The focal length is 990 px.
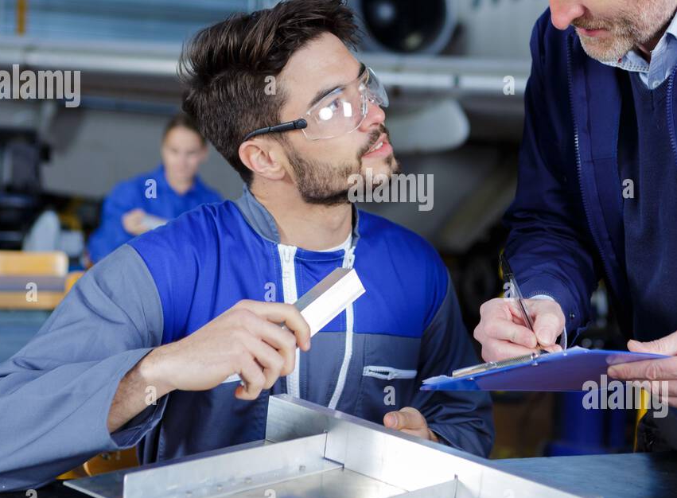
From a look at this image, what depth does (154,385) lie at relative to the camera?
1.20m

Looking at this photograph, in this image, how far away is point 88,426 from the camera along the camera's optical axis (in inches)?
46.1

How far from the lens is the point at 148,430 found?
49.4 inches

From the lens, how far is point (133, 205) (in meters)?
4.23

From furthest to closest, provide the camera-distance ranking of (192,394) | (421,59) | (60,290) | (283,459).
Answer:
(421,59), (60,290), (192,394), (283,459)

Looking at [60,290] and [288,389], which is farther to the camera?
[60,290]

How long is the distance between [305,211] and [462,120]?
15.0 feet

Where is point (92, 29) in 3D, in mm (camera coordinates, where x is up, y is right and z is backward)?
(2860, -3201, -13032)

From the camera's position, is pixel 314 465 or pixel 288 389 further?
pixel 288 389

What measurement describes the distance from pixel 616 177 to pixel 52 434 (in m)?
0.89

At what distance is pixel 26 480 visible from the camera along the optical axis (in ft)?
3.83

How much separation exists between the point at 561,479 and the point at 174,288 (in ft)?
2.03

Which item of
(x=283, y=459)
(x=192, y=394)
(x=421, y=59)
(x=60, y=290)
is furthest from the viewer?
(x=421, y=59)

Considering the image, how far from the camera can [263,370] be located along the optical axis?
1.17m

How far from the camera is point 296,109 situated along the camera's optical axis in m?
1.59

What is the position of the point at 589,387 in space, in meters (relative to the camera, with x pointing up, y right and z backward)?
(-0.18, 0.33, -1.29)

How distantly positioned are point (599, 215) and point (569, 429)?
8.26 feet

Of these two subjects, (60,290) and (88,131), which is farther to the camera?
(88,131)

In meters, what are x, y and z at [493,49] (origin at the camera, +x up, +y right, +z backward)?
(1.49, 1.16, -7.34)

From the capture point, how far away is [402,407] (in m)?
1.63

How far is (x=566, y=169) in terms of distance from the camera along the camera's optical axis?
5.42ft

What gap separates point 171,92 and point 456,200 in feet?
6.99

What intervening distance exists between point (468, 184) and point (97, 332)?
5.90 metres
